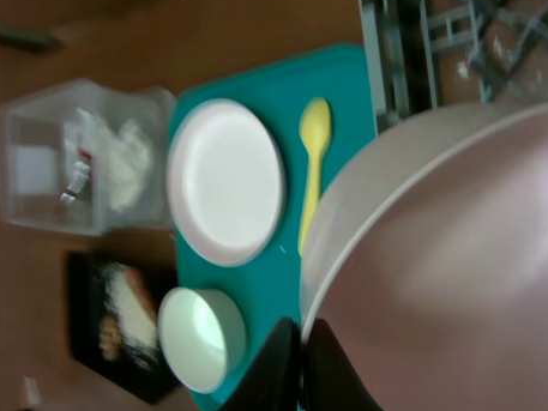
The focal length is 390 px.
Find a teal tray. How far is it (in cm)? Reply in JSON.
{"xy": [275, 89], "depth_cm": 41.1}
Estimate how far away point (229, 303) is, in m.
0.452
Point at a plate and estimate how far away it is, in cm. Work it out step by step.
Position in the image: (224, 163)
Opposite edges: (225, 100), (225, 265)
Span in pixels = 265 - 100 = 165 px
Physical span ~ 18.7 cm
Distance from the camera = focal length * physical span / span in pixels = 390 * 18.7 / 165 = 44.2 cm
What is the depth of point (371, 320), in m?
0.127
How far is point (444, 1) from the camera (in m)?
0.300
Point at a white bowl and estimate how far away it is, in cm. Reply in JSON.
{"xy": [203, 340], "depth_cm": 50.1}
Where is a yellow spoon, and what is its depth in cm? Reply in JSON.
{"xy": [315, 119], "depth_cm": 37.2}
